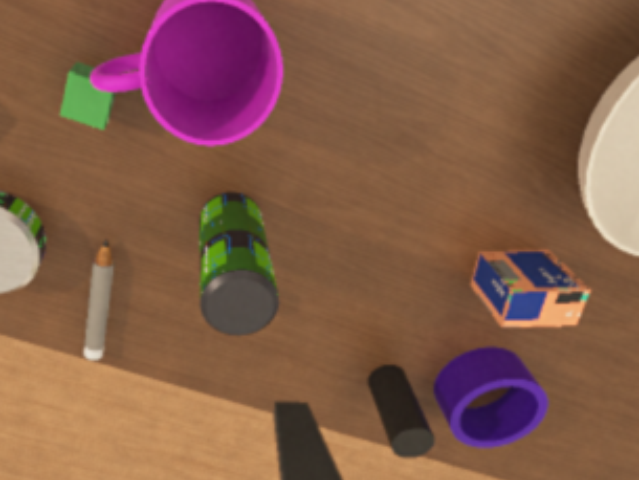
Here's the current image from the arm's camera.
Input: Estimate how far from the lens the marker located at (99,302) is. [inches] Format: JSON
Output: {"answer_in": 18.9}
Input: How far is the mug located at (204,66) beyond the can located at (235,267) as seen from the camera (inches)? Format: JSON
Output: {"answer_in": 2.2}
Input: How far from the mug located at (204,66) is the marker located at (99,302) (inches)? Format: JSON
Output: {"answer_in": 8.7}
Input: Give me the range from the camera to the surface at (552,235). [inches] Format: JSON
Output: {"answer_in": 21.9}
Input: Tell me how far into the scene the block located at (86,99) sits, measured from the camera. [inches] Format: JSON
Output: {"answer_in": 15.3}
